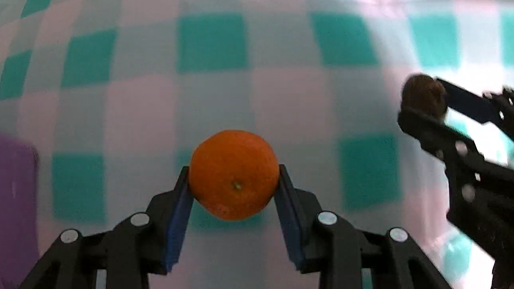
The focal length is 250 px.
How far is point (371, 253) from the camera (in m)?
0.06
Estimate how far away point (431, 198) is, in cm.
19.8
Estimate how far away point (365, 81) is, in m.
0.23
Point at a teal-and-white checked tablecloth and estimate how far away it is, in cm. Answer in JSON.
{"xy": [212, 50], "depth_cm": 24.7}
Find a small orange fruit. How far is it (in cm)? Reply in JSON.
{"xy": [233, 174], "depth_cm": 9.6}
